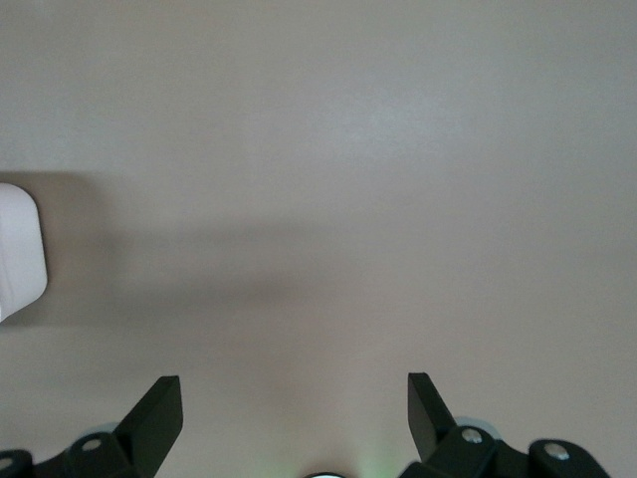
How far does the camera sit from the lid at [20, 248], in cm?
About 55.4 centimeters from the camera.
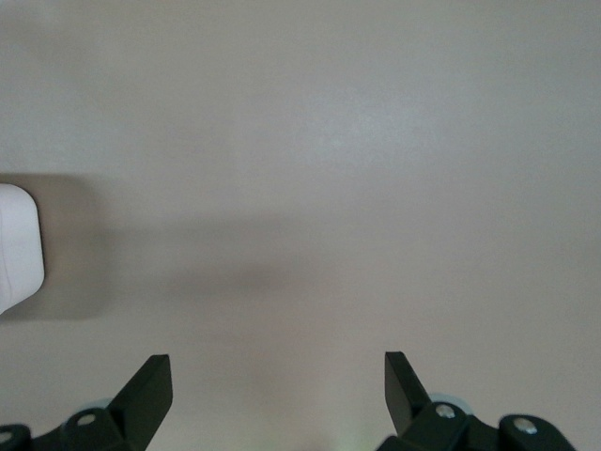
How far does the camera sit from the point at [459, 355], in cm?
About 65.3 centimeters from the camera.
